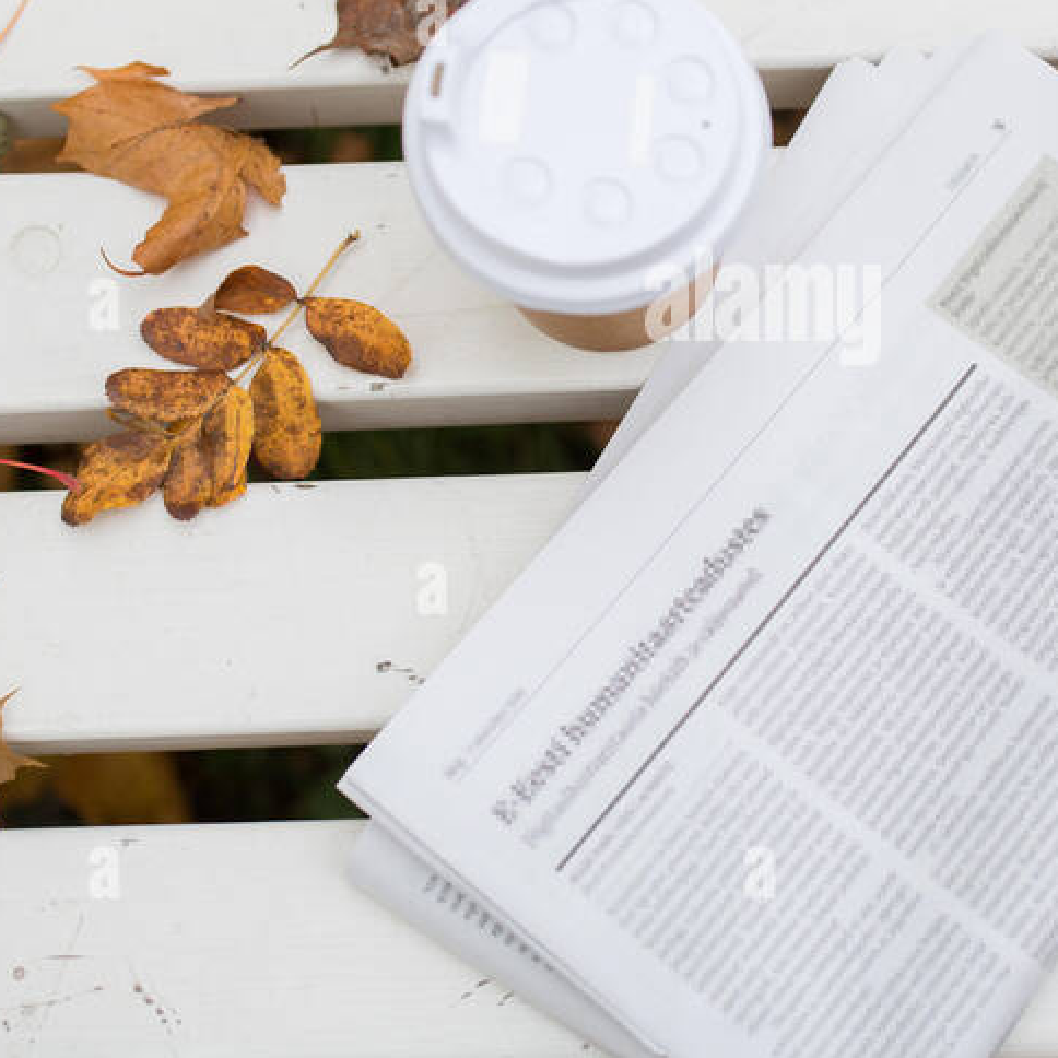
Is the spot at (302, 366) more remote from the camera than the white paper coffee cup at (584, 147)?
Yes
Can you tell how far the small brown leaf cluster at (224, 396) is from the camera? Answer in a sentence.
The distance from the camera to the small brown leaf cluster at (224, 396) is 58 cm.
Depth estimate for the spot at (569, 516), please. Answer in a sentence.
From the viewpoint of this photo, the spot at (569, 516) is 57 cm away.
